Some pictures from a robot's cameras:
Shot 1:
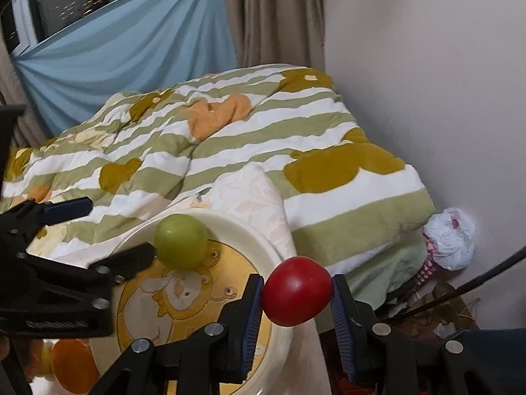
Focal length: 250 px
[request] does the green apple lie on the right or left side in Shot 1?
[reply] left
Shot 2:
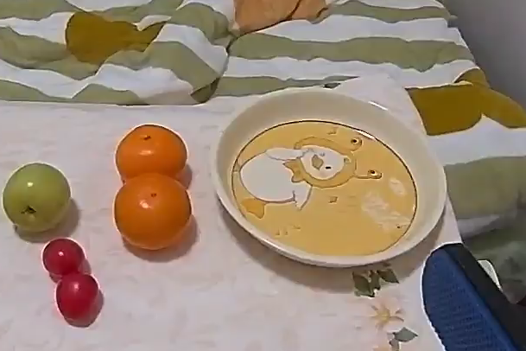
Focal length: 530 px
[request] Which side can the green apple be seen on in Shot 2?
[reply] left
